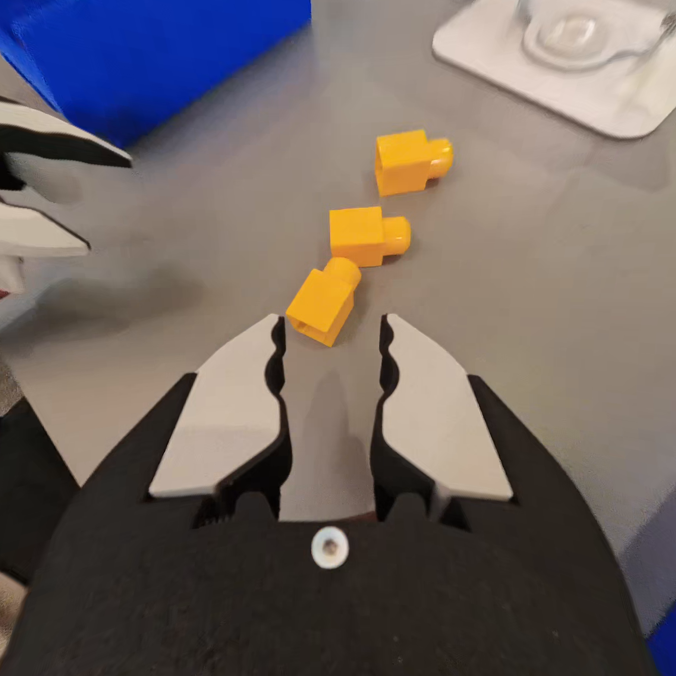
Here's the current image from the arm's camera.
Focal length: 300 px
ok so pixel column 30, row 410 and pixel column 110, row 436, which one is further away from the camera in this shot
Pixel column 30, row 410.
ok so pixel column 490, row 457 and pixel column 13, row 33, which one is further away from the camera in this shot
Pixel column 13, row 33.
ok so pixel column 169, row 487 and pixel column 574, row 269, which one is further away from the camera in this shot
Pixel column 574, row 269.
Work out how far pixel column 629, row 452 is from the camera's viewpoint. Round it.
7 inches.
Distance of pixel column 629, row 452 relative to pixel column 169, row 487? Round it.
10 inches.
